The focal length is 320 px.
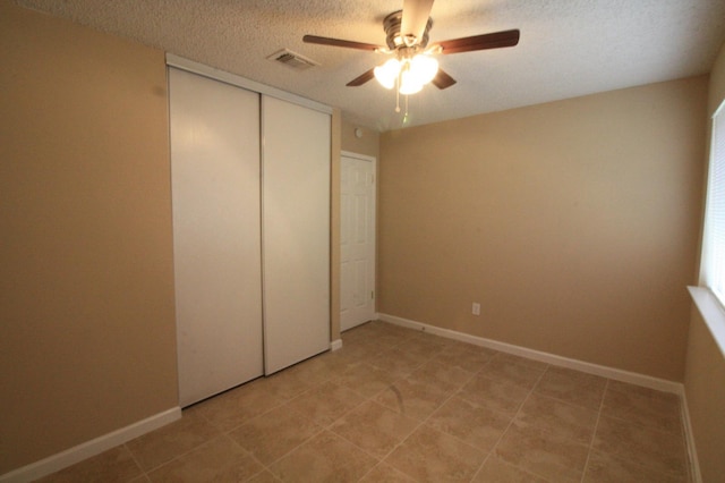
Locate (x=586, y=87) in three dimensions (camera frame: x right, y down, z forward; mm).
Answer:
(1812, -1244, 2625)

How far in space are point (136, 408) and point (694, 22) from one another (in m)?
3.89

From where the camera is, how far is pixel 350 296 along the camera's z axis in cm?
400

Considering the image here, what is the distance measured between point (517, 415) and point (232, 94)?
314cm

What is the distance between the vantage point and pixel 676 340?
2.52m

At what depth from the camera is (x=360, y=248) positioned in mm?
4078

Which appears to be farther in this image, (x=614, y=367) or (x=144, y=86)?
(x=614, y=367)

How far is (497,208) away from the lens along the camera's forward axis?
130 inches

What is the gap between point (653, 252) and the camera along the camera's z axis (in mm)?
2572

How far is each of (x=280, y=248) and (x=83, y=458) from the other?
1775 mm

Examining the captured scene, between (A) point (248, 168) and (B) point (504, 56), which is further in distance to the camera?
(A) point (248, 168)

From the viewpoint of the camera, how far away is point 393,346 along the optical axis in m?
3.50

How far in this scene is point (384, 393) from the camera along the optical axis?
2.56m

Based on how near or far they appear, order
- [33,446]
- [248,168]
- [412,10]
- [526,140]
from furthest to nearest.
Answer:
[526,140], [248,168], [33,446], [412,10]

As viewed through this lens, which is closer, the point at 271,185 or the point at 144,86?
the point at 144,86

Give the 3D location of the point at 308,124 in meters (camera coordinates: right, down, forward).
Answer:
(-0.50, -1.09, 3.00)

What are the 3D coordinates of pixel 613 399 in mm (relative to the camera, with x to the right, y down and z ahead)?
(1916, 1207, 2475)

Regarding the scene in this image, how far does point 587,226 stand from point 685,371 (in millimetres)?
1261

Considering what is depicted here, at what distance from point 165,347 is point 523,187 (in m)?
3.29

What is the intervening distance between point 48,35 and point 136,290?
1454 millimetres

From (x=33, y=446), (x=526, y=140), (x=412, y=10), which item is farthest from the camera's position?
(x=526, y=140)

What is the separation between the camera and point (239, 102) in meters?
2.51

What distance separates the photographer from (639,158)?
259 centimetres
